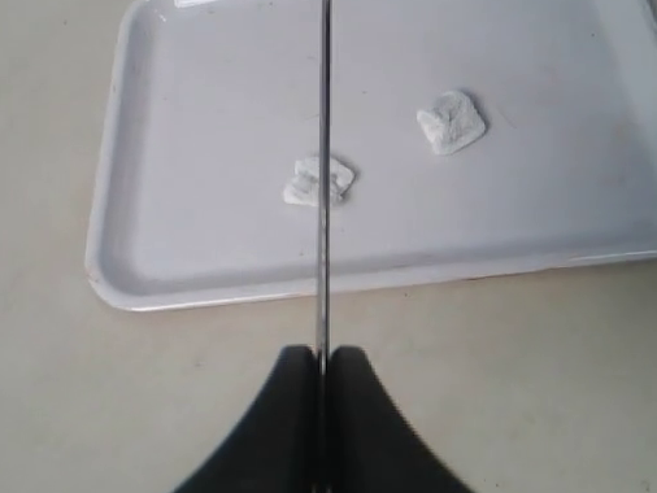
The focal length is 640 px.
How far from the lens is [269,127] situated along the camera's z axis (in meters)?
0.30

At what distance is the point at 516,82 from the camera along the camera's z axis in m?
0.29

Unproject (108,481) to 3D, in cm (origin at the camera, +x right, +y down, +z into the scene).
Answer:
(-8.3, 8.9, 24.5)

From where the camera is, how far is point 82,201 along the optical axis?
30.4 centimetres

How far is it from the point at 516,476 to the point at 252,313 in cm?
11.5

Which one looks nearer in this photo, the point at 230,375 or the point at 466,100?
the point at 230,375

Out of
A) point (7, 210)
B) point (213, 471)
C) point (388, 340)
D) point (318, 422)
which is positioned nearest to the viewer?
point (213, 471)

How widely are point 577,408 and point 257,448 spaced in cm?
17.9

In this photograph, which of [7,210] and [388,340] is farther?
[7,210]

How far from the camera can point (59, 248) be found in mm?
295

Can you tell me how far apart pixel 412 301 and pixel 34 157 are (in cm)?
20.5

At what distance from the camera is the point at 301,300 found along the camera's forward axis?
264 millimetres

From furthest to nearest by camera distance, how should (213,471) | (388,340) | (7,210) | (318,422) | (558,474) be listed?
(7,210) > (388,340) > (558,474) > (318,422) > (213,471)

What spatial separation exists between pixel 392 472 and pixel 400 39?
27.1 cm

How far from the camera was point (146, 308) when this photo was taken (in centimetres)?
26.4

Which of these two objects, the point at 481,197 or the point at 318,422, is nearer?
the point at 318,422

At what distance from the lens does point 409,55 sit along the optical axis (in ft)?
1.01

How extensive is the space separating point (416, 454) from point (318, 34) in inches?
10.88

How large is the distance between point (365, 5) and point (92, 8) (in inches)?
6.30

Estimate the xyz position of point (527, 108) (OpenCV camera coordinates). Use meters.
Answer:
(0.089, -0.062, 0.285)

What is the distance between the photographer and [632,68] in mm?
285

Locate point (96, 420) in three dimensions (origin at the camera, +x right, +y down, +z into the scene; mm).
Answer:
(-92, 69, 256)

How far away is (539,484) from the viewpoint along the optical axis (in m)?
0.22
